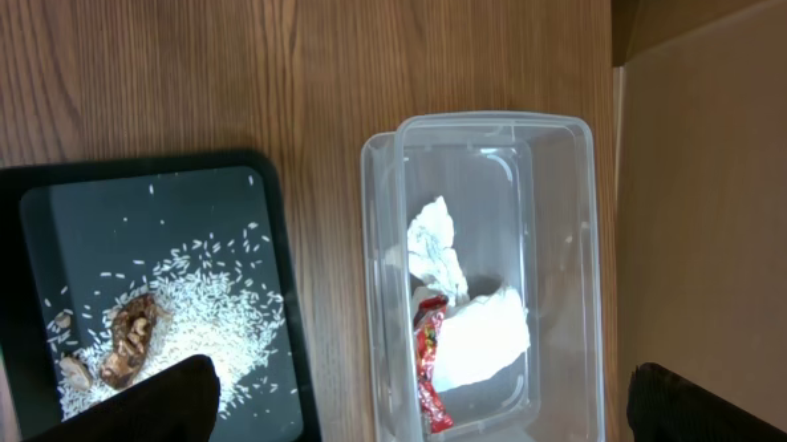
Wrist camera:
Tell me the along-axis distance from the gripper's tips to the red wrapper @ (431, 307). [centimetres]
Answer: 24.0
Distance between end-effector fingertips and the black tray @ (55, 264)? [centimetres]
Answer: 34.8
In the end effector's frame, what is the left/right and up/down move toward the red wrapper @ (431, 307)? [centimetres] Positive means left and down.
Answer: (-0.5, 15.7)
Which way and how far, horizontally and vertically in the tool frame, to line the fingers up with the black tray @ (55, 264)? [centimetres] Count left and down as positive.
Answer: (27.2, 8.9)
